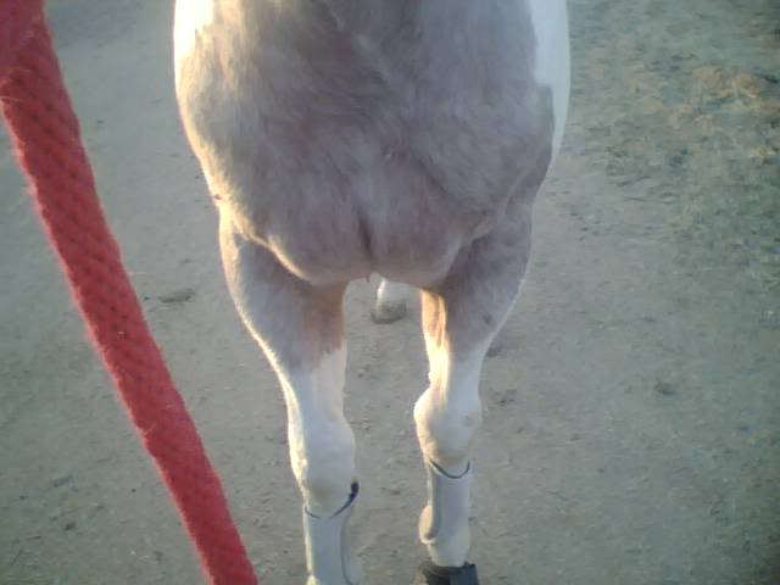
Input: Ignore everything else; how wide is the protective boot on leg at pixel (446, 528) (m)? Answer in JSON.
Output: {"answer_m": 0.09}
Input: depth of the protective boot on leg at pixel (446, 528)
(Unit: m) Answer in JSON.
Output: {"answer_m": 2.34}
